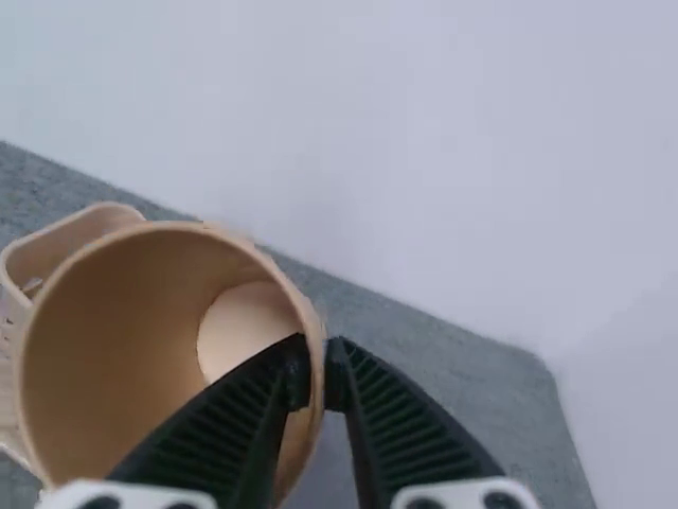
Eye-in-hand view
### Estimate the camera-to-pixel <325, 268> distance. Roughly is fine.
55cm

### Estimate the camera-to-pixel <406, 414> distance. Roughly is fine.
10cm

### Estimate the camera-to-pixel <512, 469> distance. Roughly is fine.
48cm

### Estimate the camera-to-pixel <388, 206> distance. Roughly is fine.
50cm

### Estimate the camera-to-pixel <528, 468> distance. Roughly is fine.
49cm

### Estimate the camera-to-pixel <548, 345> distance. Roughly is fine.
65cm

